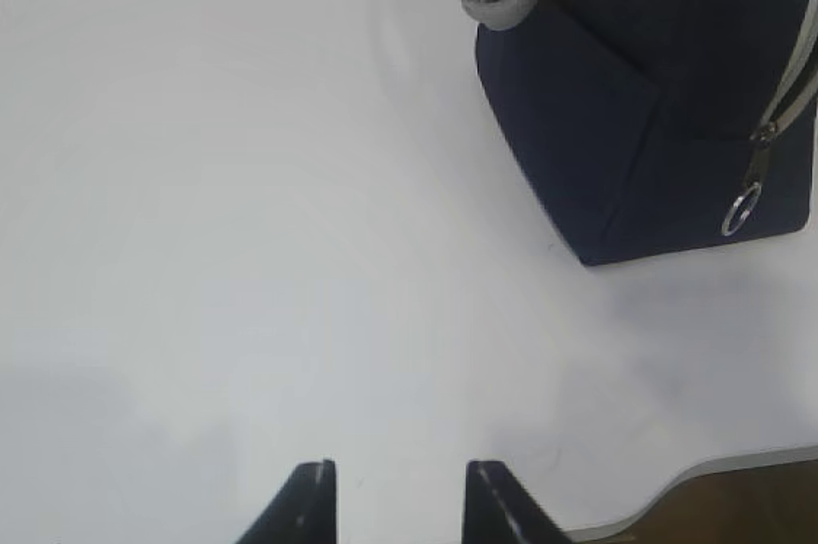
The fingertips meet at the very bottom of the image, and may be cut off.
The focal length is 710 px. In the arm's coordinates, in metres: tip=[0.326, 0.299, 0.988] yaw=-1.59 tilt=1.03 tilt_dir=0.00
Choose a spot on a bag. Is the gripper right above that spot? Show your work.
Bag: at (649, 131)
Going straight down, the gripper lands: below the image
Error right in the image ≈ 0.116 m
Error up in the image ≈ 0.238 m
Image right, in the arm's axes = (cos(yaw), sin(yaw)) = (cos(-1.59), sin(-1.59)) = (-0.019, -1.000)
Image up, in the arm's axes = (-sin(yaw), cos(yaw)) = (1.000, -0.019)
Move = error right × image right + error up × image up = 0.116 × (-0.019, -1.000) + 0.238 × (1.000, -0.019) = (0.236, -0.121) m
New position = tip + move = (0.326, 0.299) + (0.236, -0.121) = (0.562, 0.178) m
Length of the move = √(0.236² + (-0.121)²) = 0.265 m
Lined up (within 0.02 m)? 0.265 ≥ 0.02, so no
